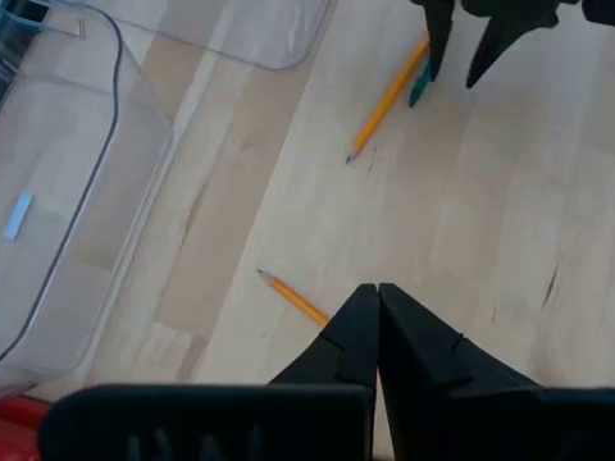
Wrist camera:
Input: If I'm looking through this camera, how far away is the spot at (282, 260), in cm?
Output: About 32.8 cm
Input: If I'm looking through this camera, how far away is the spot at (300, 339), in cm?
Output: About 31.4 cm
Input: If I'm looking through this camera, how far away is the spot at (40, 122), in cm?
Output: About 36.4 cm
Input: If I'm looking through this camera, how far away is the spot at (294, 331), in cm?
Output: About 31.6 cm
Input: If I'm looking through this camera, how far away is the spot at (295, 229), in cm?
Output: About 33.2 cm
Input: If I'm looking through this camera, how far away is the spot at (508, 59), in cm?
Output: About 34.9 cm
